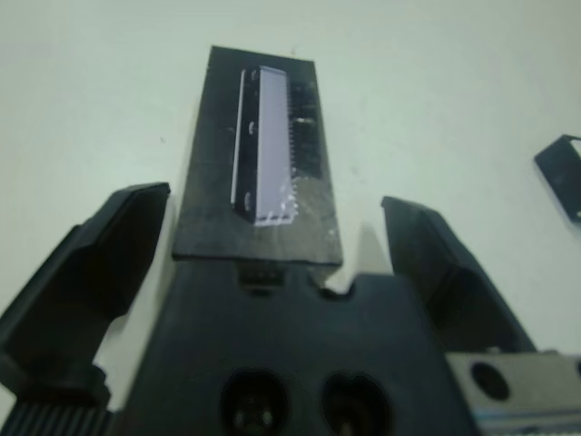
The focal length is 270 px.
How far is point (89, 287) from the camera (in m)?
0.07
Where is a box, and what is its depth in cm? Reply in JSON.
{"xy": [259, 203], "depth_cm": 9.5}
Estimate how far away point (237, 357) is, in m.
0.04
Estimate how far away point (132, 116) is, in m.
0.14
